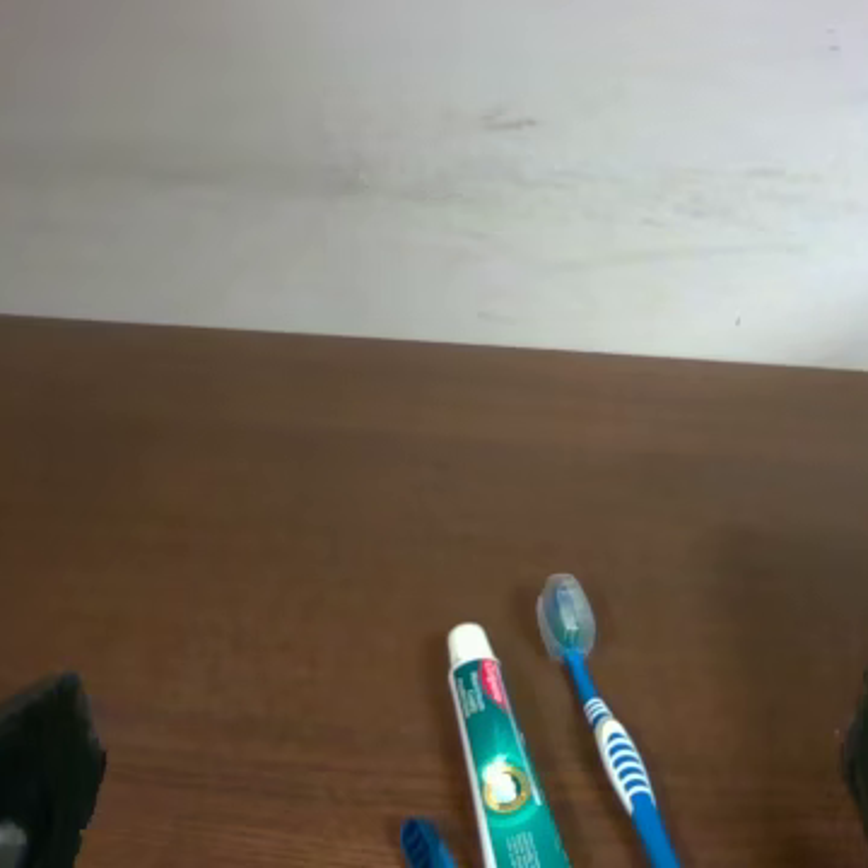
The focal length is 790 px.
side shift to align with the white cap (centimetres; positive means left): 0.4
the toothbrush at (565, 618) fingertip range (centimetres): 24.1
